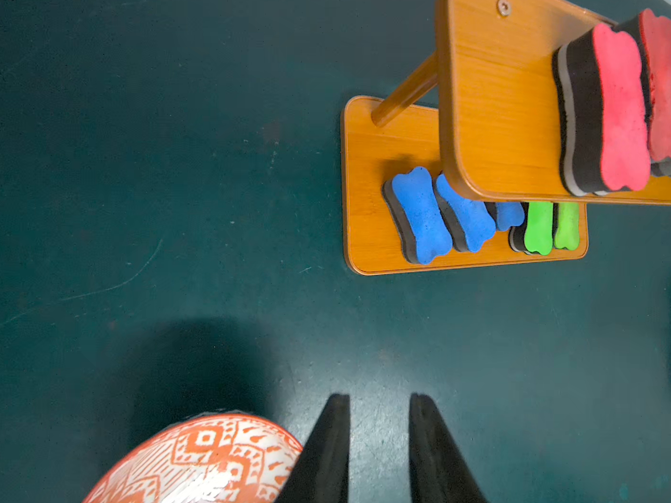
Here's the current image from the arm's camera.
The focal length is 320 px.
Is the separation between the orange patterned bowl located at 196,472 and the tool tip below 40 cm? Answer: Yes
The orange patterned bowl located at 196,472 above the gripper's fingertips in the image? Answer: No
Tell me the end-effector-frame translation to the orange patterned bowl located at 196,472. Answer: 11.3 cm left, then 12.1 cm down, then 5.0 cm forward
